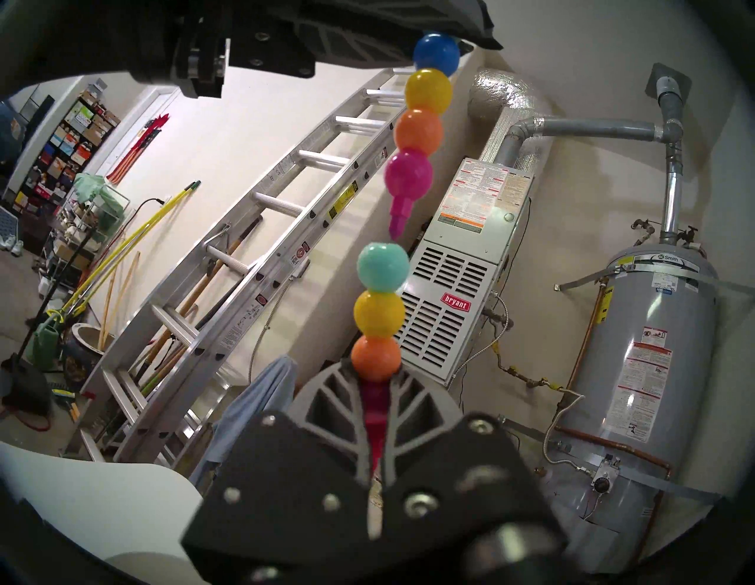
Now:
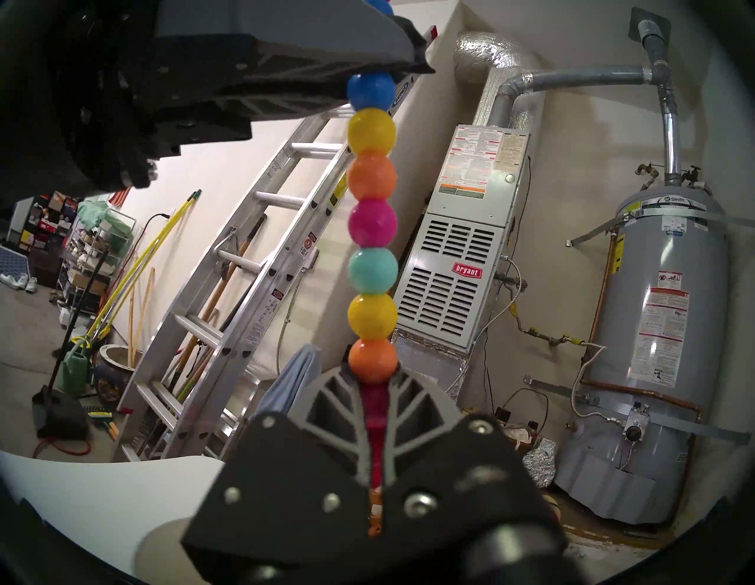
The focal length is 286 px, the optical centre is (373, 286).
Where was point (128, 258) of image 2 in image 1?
[115, 238]
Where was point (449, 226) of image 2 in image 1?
[443, 255]
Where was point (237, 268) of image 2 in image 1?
[224, 266]
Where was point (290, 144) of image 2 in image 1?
[298, 151]
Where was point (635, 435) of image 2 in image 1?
[603, 487]
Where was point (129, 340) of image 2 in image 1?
[102, 322]
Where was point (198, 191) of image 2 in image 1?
[197, 182]
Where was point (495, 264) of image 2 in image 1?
[484, 299]
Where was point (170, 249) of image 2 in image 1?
[159, 236]
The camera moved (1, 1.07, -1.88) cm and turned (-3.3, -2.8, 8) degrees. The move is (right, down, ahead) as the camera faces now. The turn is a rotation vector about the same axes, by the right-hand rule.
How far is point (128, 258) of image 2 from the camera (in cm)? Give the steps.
Same point in image 1: (115, 238)
Lens distortion: too large to triangulate
Depth: about 204.2 cm
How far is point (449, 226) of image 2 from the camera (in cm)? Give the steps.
Same point in image 1: (443, 255)
Lens distortion: small
With the camera's turn undone = (443, 255) rotated by (3.3, 2.8, -8) degrees = (452, 227)
Disparity in x = 452 - 449 = 3 px, too small to triangulate
Depth: about 120.6 cm
